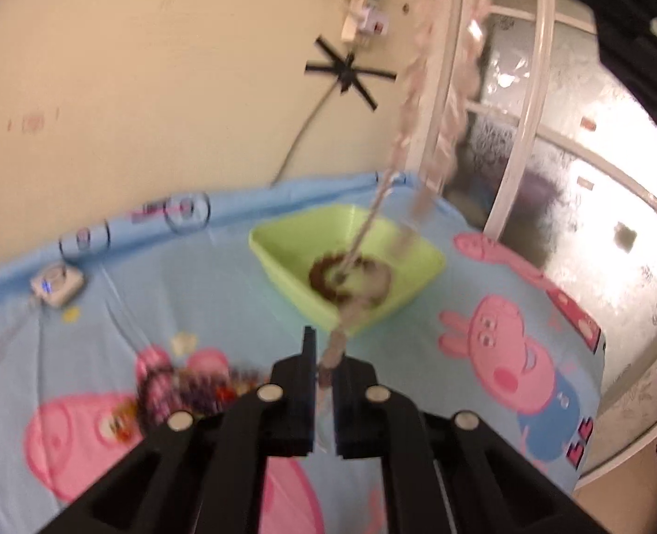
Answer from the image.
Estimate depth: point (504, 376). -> About 0.242 m from the camera.
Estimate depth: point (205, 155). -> About 0.373 m from the camera.
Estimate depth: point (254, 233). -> About 0.302 m from the camera.
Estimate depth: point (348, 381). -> About 0.081 m from the camera.
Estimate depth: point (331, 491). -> About 0.149 m from the camera.
